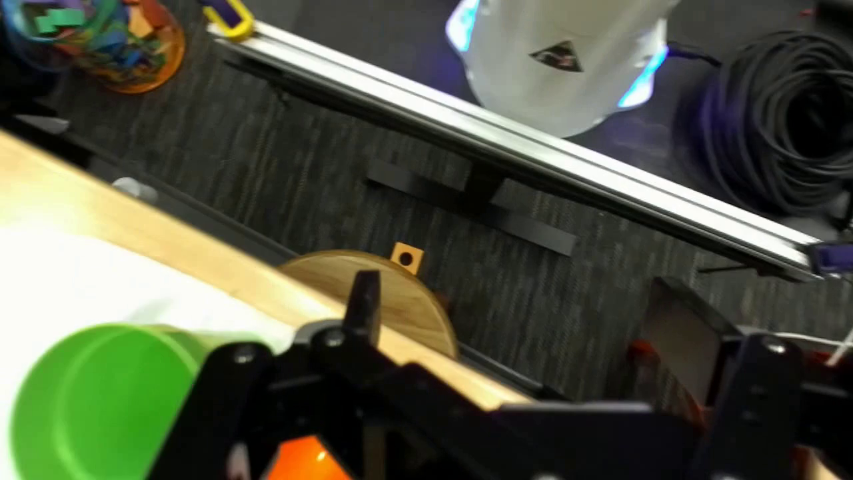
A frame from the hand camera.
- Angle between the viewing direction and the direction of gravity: 7°
